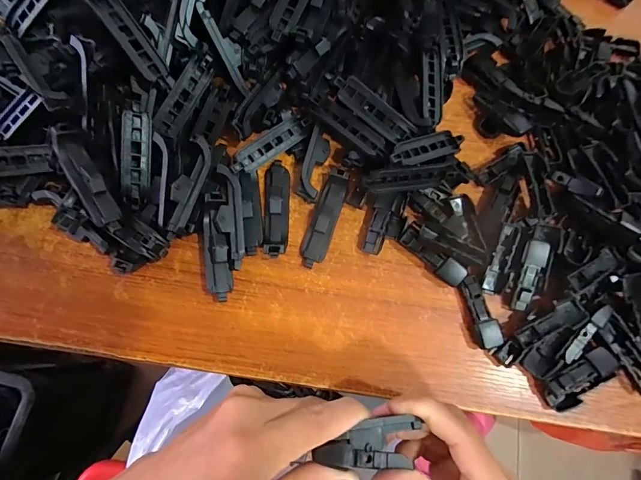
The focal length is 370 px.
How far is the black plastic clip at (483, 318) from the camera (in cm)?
25.9
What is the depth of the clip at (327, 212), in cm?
27.3
